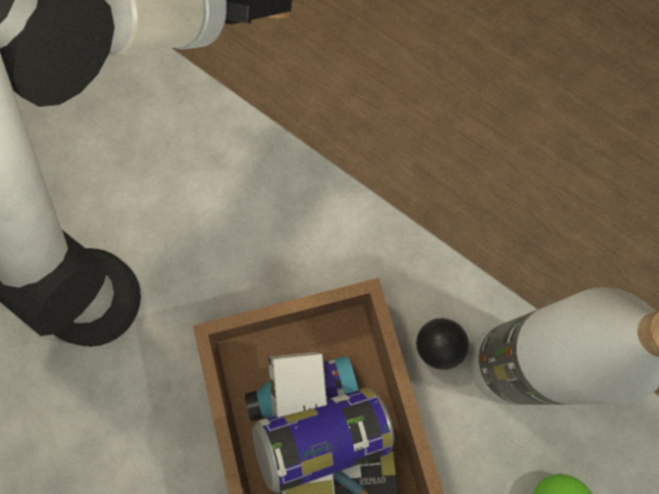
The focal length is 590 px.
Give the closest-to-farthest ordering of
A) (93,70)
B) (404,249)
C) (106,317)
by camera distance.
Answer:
(93,70)
(106,317)
(404,249)

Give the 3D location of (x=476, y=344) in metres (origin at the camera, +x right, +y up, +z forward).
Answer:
(0.163, -0.109, 0.674)

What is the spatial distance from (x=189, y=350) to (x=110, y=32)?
38.0 cm

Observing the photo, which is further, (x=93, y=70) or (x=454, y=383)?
(x=454, y=383)

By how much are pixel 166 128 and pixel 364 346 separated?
0.366m

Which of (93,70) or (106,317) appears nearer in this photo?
(93,70)

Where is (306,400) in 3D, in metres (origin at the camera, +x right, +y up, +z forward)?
(-0.022, -0.145, 0.560)

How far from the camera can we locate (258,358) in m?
0.670

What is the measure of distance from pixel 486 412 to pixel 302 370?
23.8 centimetres

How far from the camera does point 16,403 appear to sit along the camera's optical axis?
646 millimetres

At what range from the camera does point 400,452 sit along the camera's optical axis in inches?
25.69

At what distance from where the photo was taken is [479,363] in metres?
0.644

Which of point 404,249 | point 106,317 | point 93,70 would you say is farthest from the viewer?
point 404,249

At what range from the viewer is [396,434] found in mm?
657

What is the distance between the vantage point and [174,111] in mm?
748

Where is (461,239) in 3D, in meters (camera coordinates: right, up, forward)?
(0.310, 0.017, 1.418)

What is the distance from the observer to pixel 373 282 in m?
0.626

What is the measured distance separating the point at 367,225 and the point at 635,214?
1.004 meters

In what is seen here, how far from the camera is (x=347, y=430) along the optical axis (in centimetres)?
54.5

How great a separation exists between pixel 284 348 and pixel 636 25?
1430mm

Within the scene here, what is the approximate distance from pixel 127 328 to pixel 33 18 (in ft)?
1.341

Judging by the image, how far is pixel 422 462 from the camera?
0.583 meters
